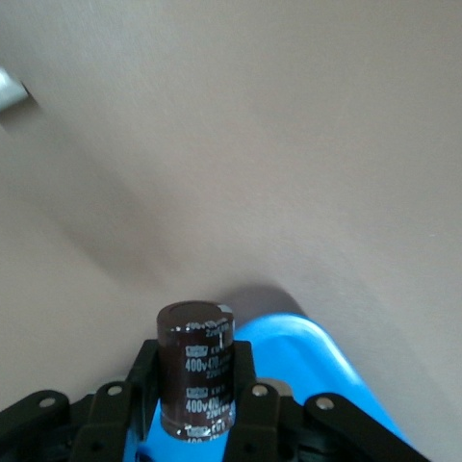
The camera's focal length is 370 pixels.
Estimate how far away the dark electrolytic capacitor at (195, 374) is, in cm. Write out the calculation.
Actual span ≈ 5.2 cm
Edges: (195, 301), (196, 442)
Span in the image = √((196 − 195)² + (442 − 301)²) = 141 px
Distance = focal length × actual span ÷ span in the image = 370 × 5.2 ÷ 141 = 13.6 cm
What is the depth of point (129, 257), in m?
0.24
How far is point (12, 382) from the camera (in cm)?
24.4
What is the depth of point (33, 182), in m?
0.22
